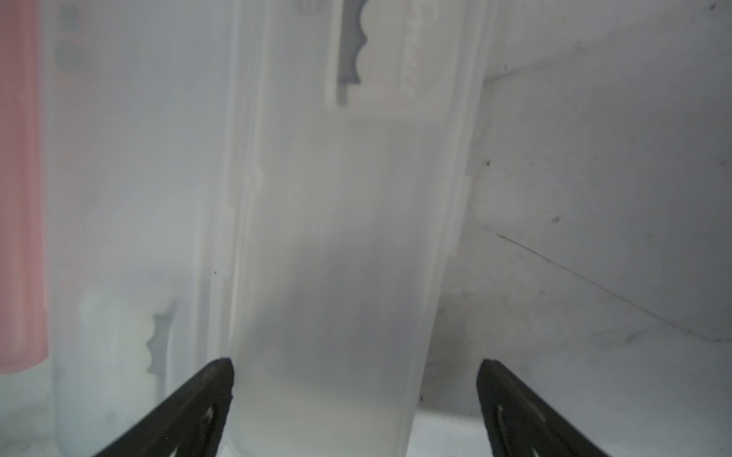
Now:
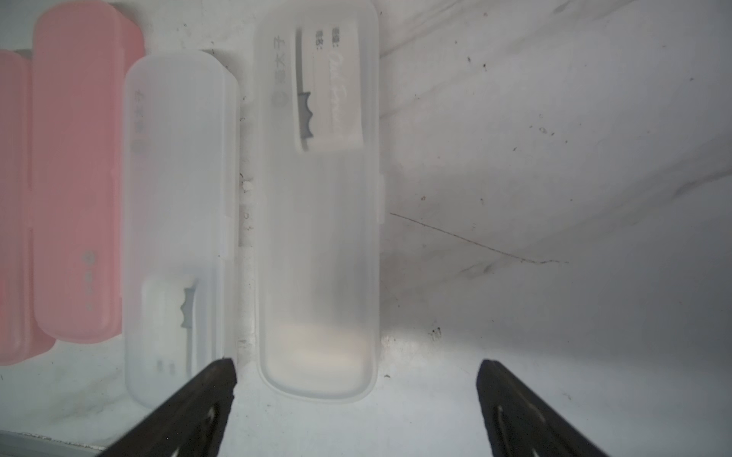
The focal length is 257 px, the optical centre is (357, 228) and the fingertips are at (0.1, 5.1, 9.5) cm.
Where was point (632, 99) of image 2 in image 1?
out of view
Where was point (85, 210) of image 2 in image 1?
out of view
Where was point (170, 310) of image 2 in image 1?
[129, 345]
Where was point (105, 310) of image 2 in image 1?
[20, 326]
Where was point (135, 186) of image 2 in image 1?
[63, 129]
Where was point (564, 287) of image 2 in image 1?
out of view
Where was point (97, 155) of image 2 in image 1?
out of view
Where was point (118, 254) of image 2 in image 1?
[36, 243]
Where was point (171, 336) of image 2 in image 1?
[131, 383]
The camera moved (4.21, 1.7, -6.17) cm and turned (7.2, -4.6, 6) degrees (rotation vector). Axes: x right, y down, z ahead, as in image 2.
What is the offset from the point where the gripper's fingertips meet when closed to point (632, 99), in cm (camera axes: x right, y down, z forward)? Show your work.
Same point in image 1: out of view, so can't triangulate
Depth ~ 13.2 cm
Right of the camera ~ 14.2 cm
Down from the camera ~ -6.2 cm
From the fingertips = (right, down, depth) - fingertips = (14.2, -6.2, 13.2) - (0.1, 5.1, 9.5) = (14.1, -11.3, 3.7) cm
Would closing now pinch that exact spot? no
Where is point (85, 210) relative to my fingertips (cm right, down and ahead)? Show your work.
Same point in image 1: out of view, so can't triangulate
Depth ~ 17.6 cm
Right of the camera = (x - centre x) * depth / focal length = (85 - 357) * 17.6 / 257 = -18.6 cm
Down from the camera = (y - centre y) * depth / focal length = (210 - 228) * 17.6 / 257 = -1.2 cm
From the fingertips = (right, down, depth) - fingertips = (-18.6, -1.2, 17.6) - (0.1, 5.1, 9.5) = (-18.7, -6.3, 8.1) cm
Would closing now pinch that exact spot? no
